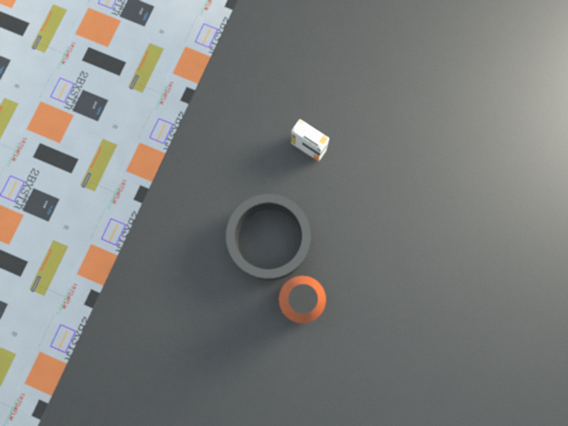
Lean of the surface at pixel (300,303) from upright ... 90 deg
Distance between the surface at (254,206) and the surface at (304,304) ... 14 centimeters
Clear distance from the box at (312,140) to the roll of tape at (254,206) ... 7 centimeters
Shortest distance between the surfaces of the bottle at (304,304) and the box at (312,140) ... 15 centimeters
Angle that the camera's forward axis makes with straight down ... 9 deg
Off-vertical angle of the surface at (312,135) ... 90 deg
